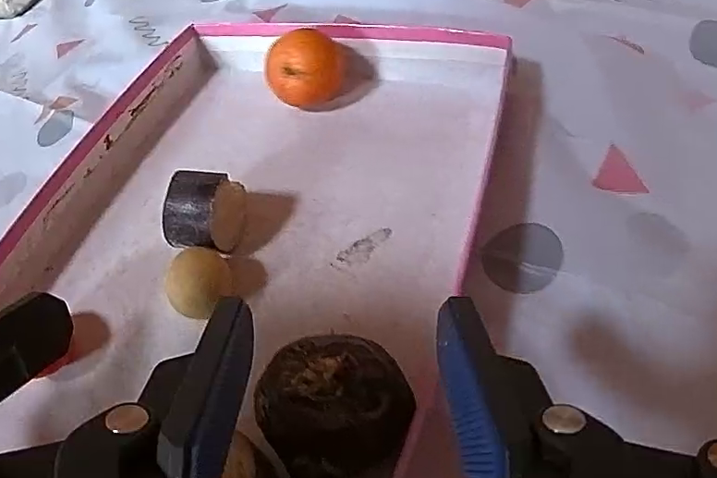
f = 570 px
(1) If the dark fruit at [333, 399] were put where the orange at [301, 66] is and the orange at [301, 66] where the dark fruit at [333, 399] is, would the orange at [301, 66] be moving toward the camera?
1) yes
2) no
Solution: 1)
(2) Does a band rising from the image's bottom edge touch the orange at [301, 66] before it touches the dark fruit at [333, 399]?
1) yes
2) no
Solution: 2)
